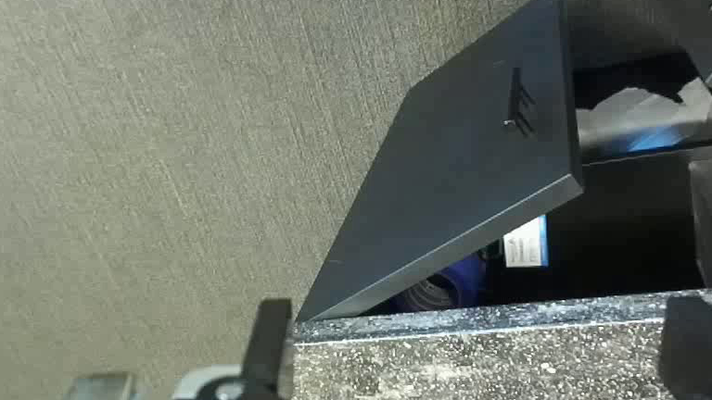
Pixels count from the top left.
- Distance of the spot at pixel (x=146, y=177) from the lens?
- Maybe 167.2 cm.
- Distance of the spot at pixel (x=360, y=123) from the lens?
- Maybe 146.9 cm.
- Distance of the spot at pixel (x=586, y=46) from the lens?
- Maybe 128.7 cm.
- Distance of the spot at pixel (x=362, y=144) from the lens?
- Maybe 149.1 cm.
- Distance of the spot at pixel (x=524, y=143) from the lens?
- Maybe 65.8 cm.
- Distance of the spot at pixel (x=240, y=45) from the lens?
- Maybe 145.4 cm.
